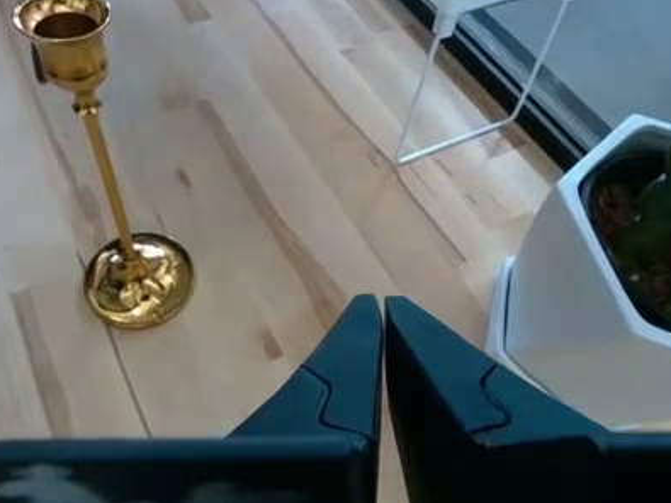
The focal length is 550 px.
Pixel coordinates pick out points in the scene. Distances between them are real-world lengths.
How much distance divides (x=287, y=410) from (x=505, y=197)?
0.39m

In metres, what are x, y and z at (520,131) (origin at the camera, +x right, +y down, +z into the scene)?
(0.158, -0.102, 0.464)

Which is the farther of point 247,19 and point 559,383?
point 247,19

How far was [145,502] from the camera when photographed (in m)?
0.03

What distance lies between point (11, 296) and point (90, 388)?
8.1 centimetres

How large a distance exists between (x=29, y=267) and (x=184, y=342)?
4.42 inches

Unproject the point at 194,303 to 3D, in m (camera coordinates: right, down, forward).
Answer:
(-0.088, 0.032, 0.349)

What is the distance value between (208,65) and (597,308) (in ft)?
1.21

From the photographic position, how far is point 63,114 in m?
0.42

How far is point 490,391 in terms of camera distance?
2.69 inches

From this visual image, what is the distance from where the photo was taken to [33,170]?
15.30 inches

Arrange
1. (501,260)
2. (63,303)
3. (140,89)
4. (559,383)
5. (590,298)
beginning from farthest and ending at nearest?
1. (140,89)
2. (501,260)
3. (63,303)
4. (559,383)
5. (590,298)

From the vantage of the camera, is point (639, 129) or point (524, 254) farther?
point (524, 254)

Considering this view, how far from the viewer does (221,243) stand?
374 mm

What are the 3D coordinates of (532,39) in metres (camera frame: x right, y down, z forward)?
(0.182, -0.196, 0.499)

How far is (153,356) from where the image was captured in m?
0.33

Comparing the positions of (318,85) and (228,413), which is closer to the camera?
(228,413)

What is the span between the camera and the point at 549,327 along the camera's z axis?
0.28m

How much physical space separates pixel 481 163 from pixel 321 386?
1.303 feet

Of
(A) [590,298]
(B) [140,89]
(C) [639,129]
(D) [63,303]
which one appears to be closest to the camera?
(A) [590,298]

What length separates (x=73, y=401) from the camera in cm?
31.0

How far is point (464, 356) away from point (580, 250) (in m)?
0.19

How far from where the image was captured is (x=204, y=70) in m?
0.46
